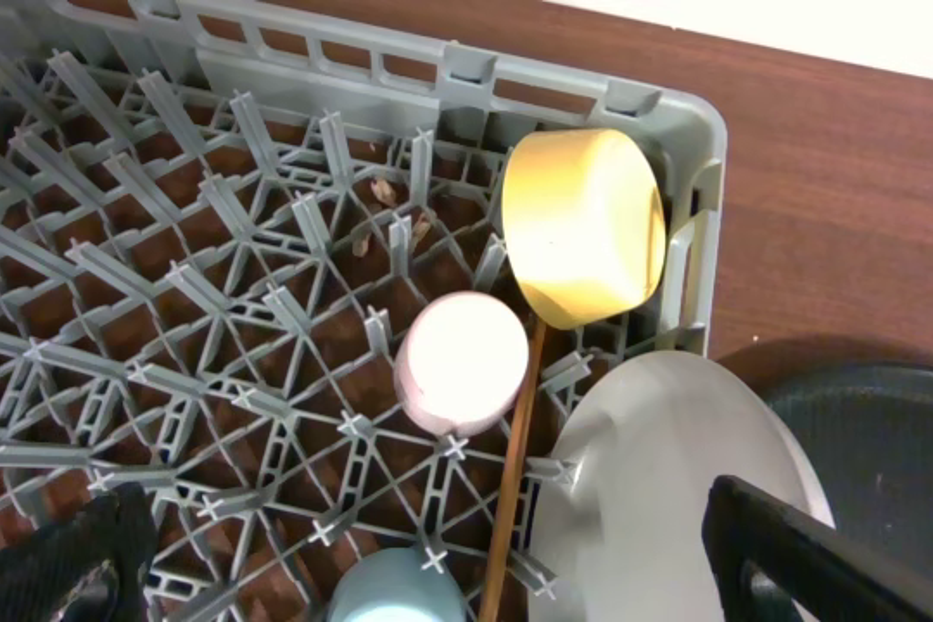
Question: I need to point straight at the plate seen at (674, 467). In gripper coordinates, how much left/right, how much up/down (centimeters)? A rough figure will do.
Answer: Aligning the claw with the plate seen at (674, 467) in the tool frame takes 11 cm to the right and 11 cm down.

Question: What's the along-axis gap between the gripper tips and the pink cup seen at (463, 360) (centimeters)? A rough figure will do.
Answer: Still 16 cm.

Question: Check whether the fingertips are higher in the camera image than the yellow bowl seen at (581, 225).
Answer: No.

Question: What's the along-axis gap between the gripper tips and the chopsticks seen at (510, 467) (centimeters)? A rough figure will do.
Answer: Still 19 cm.

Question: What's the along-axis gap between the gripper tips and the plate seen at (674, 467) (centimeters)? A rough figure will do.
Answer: Still 13 cm.

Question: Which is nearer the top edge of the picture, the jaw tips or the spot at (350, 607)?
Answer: The jaw tips are closer to the top edge than the spot at (350, 607).

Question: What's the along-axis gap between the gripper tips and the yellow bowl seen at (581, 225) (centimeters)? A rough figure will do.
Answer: Still 20 cm.

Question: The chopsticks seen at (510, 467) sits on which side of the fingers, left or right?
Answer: Should be right.

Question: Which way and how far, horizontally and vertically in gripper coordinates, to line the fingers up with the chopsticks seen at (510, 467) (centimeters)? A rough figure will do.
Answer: It's 5 cm to the right and 16 cm down in the gripper's frame.

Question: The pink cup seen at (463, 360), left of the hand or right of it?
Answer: Right!

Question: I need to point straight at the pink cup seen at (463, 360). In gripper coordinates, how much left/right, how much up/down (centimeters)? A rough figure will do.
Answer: The in-plane displacement from the gripper axis to the pink cup seen at (463, 360) amounts to 2 cm to the right and 7 cm down.

